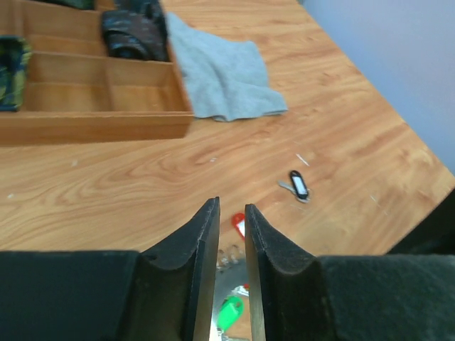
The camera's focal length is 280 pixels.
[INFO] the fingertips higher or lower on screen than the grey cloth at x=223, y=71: lower
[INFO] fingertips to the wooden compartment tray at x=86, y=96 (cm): 28.9
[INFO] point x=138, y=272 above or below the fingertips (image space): below
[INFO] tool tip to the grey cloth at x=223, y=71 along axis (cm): 31.2
